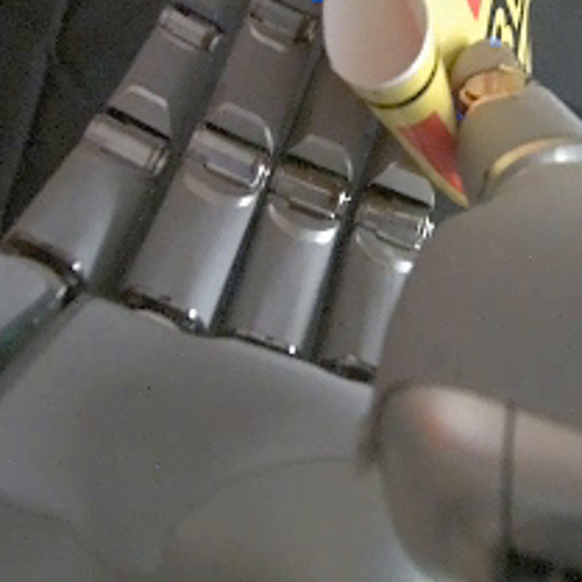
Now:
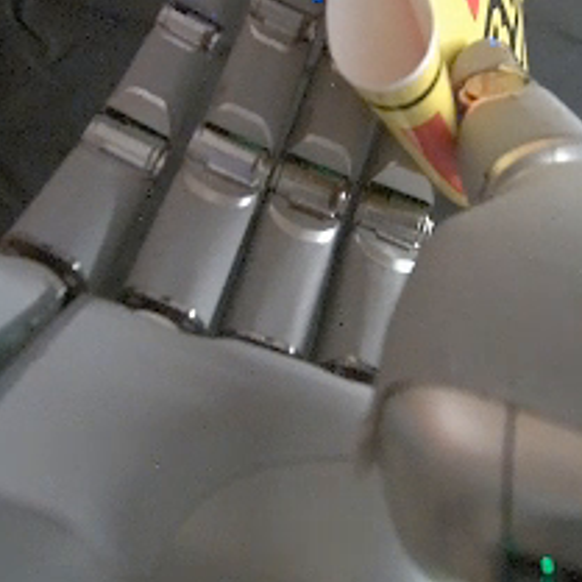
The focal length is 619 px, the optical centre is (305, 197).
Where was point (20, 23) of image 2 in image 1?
out of view
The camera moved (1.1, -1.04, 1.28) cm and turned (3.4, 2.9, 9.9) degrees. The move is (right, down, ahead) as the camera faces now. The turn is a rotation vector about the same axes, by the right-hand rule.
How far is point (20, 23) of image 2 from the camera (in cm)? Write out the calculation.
Same point in image 1: out of view, so can't triangulate
Estimated depth ≈ 45.4 cm
